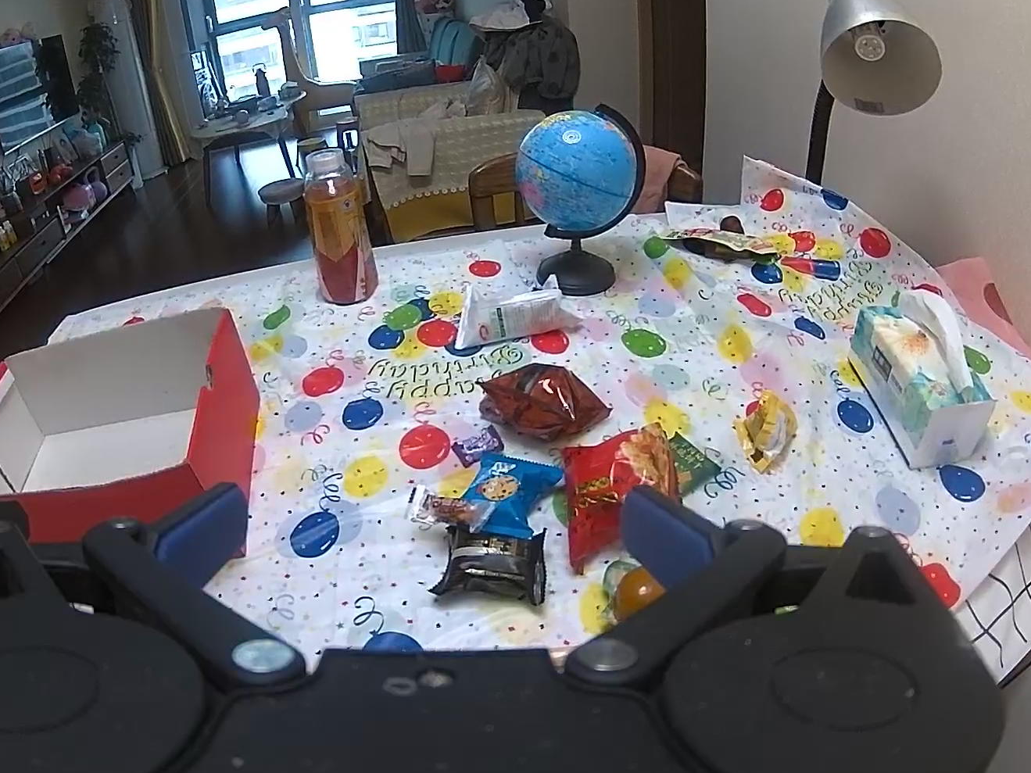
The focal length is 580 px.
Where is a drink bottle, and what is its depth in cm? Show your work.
Position in the image: (339, 239)
Edges: (311, 233), (365, 223)
Size in the image = sqrt((365 - 311)^2 + (233 - 223)^2) = 55 px
Physical size: about 6.6 cm
Distance from the camera = focal length * physical size / size in the image = 580 * 6.6 / 55 = 69.6 cm
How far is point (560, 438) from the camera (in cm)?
48.7
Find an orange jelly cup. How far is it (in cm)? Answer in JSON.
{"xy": [639, 591], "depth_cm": 33.0}
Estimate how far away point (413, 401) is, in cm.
55.2
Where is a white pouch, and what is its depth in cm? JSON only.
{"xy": [513, 315], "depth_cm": 59.8}
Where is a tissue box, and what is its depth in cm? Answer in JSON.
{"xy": [920, 384], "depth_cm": 37.2}
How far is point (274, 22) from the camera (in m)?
4.297
